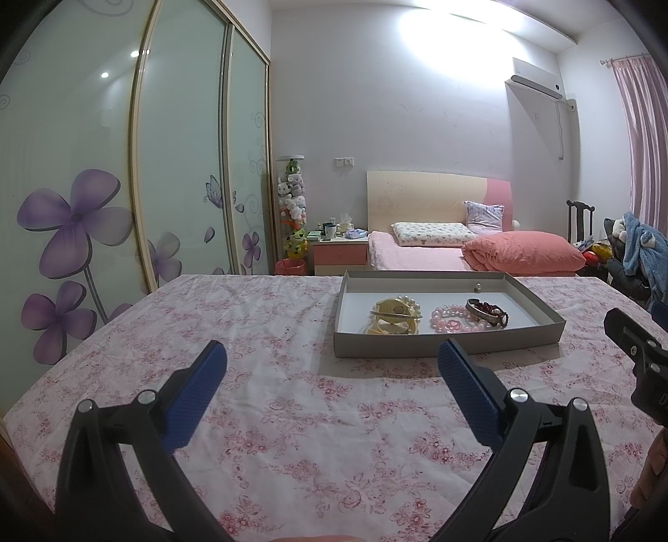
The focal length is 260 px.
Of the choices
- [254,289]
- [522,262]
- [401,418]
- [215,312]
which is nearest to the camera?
[401,418]

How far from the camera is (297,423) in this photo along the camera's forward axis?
197 millimetres

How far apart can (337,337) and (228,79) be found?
69.39 inches

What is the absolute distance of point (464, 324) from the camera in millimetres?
332

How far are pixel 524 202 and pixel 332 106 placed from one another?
2.174 metres

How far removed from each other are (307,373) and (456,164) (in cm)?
244.4

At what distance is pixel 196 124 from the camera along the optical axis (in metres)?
1.073

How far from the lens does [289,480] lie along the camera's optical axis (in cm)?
14.1

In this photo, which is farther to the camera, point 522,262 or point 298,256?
point 298,256

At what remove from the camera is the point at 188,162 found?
3.516 feet

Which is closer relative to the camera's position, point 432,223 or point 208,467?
point 208,467

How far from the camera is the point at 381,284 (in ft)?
1.510

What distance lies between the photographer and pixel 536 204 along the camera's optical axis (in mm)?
2065

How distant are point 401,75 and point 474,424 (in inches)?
105.60

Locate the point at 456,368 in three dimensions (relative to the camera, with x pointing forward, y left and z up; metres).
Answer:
(0.083, -0.046, -0.036)

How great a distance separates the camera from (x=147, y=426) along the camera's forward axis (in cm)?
4.6

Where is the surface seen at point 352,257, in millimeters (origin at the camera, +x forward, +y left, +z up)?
(2069, -156, 124)

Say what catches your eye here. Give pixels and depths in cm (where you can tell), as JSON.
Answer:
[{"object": "small pearl earring", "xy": [478, 287], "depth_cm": 43.1}, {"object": "grey shallow tray", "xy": [403, 346], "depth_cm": 27.1}, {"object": "pink bead bracelet", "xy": [453, 319]}, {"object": "thin bangle", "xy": [395, 315]}, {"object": "table", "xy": [292, 417], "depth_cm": 20.4}, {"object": "sliding wardrobe", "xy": [125, 167], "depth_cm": 63.2}]
